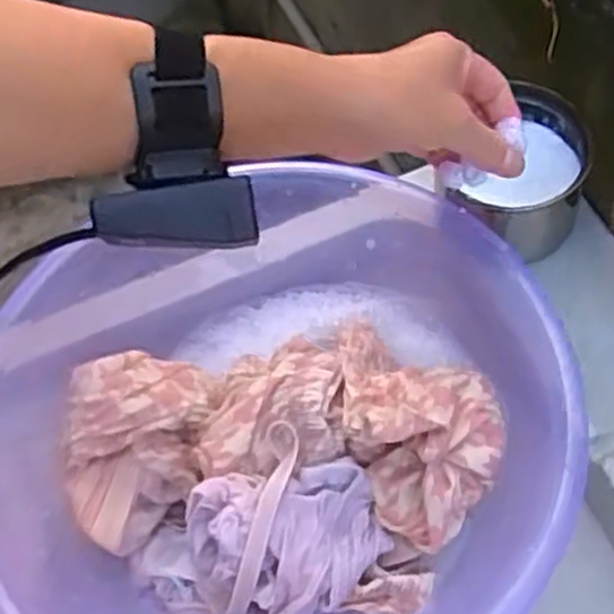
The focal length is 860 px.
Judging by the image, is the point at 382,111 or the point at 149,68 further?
the point at 382,111

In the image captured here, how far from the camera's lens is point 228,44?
393mm

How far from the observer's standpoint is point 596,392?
0.516 m

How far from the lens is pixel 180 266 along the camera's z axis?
1.957 feet

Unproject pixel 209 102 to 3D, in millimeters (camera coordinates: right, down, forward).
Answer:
(-42, -91, 386)

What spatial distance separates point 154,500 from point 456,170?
256mm

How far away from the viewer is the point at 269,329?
603mm

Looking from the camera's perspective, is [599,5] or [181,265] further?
[181,265]

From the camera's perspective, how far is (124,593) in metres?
0.525

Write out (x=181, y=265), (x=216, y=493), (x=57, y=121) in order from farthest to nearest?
(x=181, y=265)
(x=216, y=493)
(x=57, y=121)

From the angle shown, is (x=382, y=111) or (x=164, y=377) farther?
(x=164, y=377)

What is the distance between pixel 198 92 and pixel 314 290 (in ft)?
0.788

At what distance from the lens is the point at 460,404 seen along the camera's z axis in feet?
1.544

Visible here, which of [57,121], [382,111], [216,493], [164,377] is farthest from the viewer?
[164,377]

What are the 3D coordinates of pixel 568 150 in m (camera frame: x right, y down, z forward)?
(0.176, -0.106, 0.553)

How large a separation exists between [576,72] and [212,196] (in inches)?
11.26

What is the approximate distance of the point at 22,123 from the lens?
14.41 inches

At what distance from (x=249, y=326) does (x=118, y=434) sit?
122 millimetres

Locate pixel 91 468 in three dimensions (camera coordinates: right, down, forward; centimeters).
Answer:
(-11.5, 8.7, 52.0)

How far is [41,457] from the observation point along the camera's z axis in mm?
565

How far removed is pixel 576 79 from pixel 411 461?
0.908 feet

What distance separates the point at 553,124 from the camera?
559mm

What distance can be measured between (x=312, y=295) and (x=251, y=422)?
5.02 inches
